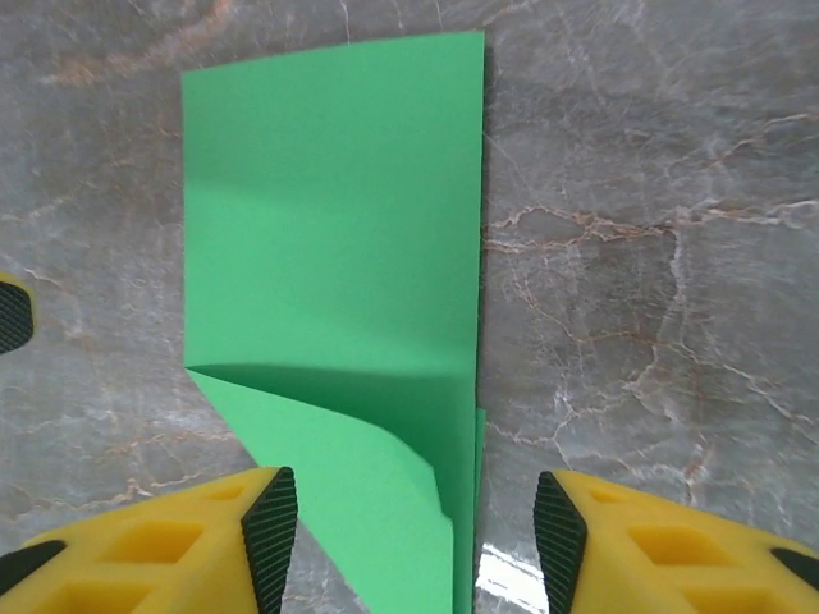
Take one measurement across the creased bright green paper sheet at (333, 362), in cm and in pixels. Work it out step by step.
Real span ~ 15.6 cm
Endpoints: (333, 49), (333, 559)
Apparent span = 559 - 49 = 510 px
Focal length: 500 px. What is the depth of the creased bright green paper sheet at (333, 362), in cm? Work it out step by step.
Depth = focal length * real span / apparent span = 500 * 15.6 / 510 = 15.3 cm
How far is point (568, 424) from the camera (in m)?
0.128
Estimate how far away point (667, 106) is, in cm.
11.6
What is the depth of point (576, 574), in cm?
7.1
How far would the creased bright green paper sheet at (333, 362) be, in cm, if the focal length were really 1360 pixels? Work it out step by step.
Depth = focal length * real span / apparent span = 1360 * 15.6 / 510 = 41.6 cm
